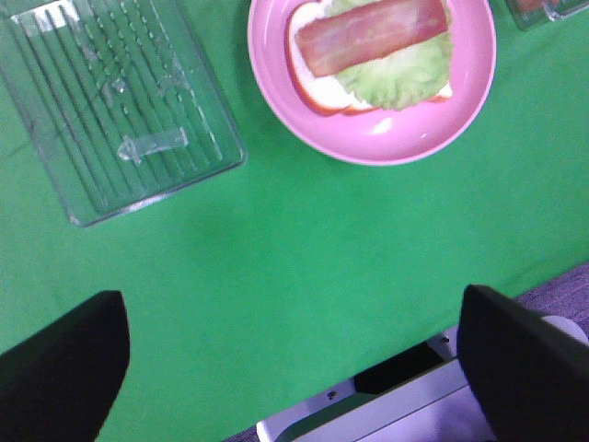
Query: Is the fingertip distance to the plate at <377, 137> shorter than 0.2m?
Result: No.
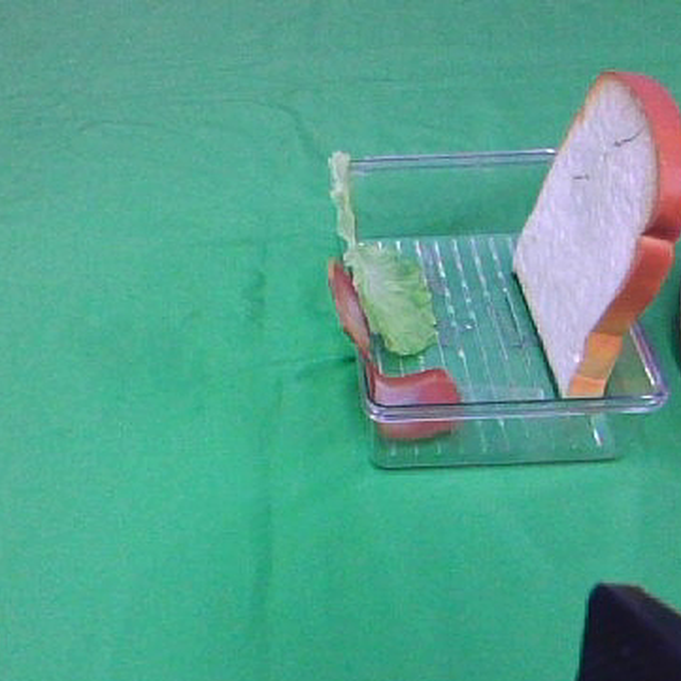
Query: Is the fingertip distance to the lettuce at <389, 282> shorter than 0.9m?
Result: Yes.
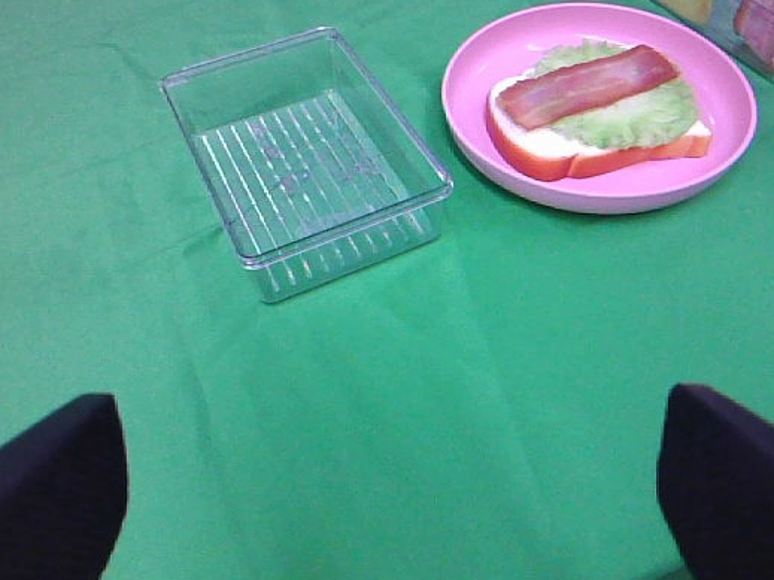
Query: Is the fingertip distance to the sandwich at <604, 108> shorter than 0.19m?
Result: No.
